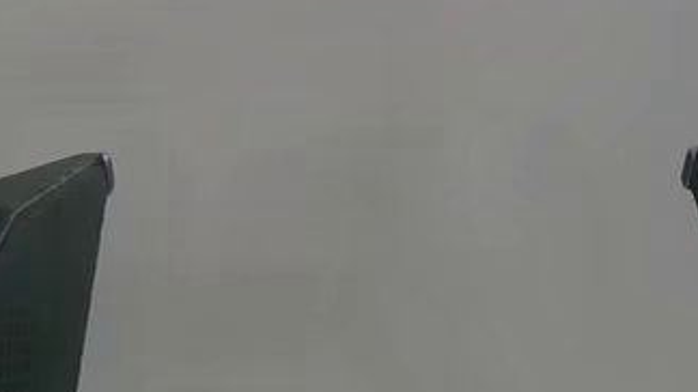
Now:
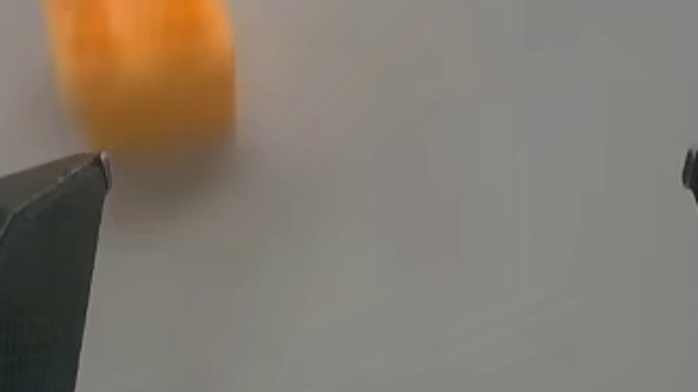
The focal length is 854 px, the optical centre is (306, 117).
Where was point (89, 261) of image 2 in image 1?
on the gripper
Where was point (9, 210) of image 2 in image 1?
on the gripper
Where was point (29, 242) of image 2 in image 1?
on the gripper
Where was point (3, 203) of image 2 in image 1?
on the gripper
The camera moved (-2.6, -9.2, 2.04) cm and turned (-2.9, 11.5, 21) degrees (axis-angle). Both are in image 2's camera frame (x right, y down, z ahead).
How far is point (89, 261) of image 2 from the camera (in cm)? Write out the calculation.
In image 1: it moves with the camera, so can't triangulate
Estimated depth ≈ 9.5 cm
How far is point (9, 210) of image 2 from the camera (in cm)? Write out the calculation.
In image 1: it moves with the camera, so can't triangulate
Estimated depth ≈ 7.5 cm
